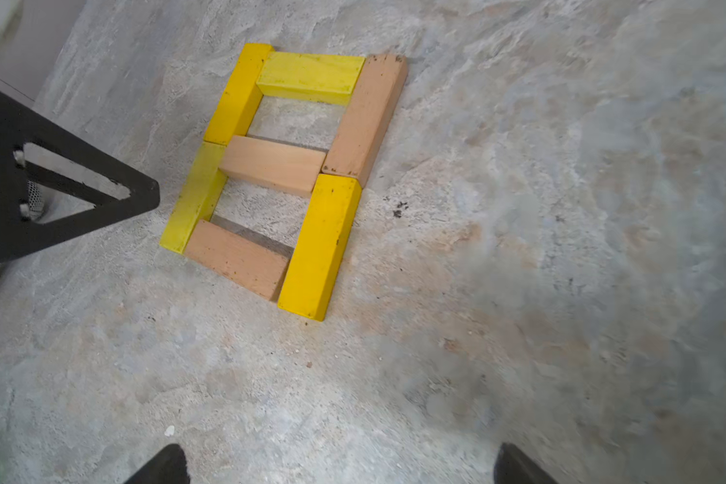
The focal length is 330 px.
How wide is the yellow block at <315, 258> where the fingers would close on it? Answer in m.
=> 0.032 m
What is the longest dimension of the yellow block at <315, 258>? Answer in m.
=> 0.090 m
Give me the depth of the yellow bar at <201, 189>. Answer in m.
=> 0.269 m
